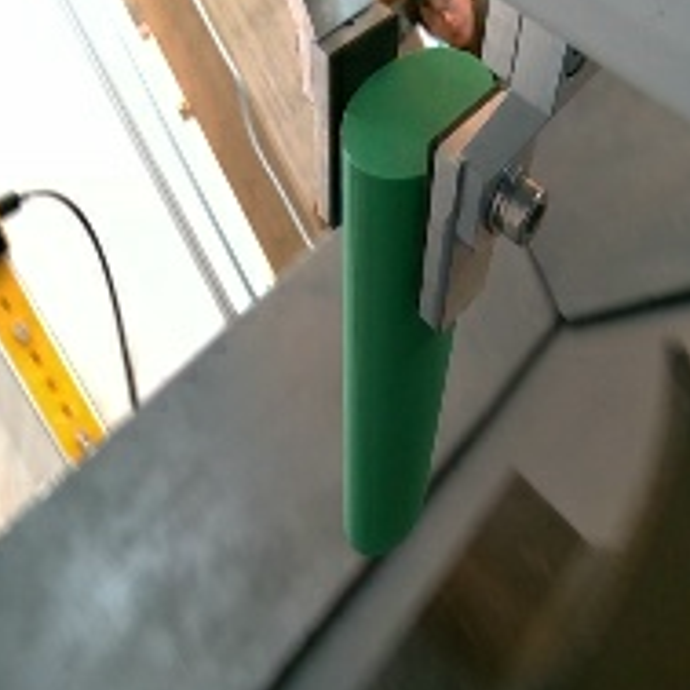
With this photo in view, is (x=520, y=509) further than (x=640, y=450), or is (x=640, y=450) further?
(x=640, y=450)

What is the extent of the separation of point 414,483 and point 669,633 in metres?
0.080

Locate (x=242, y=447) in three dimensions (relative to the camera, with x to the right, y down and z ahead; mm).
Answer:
(-74, 56, 417)

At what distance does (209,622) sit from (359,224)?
0.284m

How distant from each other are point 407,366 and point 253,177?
130.49 inches

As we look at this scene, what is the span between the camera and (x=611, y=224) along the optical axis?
41.6cm

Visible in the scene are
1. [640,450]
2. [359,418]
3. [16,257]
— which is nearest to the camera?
[359,418]

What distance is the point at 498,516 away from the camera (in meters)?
0.254

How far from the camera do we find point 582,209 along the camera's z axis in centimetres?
44.8

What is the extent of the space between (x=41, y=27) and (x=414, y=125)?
534 millimetres

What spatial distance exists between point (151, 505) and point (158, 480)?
0.016m

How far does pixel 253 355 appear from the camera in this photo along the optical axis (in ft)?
1.517

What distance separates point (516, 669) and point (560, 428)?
0.499 feet

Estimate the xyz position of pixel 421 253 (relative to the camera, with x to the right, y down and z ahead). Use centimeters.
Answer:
(1.7, -1.5, 12.5)

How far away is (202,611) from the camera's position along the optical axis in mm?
356

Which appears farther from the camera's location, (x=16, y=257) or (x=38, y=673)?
(x=16, y=257)

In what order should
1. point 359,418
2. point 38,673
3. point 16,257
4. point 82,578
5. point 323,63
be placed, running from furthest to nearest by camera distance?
point 16,257 > point 82,578 > point 38,673 > point 359,418 > point 323,63

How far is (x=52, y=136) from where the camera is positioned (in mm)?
526

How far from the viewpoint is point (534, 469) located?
33.2 cm

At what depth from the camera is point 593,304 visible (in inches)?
16.56

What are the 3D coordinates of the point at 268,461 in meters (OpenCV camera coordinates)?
(-0.054, 0.063, 0.408)

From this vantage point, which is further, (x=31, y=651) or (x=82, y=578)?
(x=82, y=578)

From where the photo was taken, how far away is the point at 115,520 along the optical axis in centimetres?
39.4
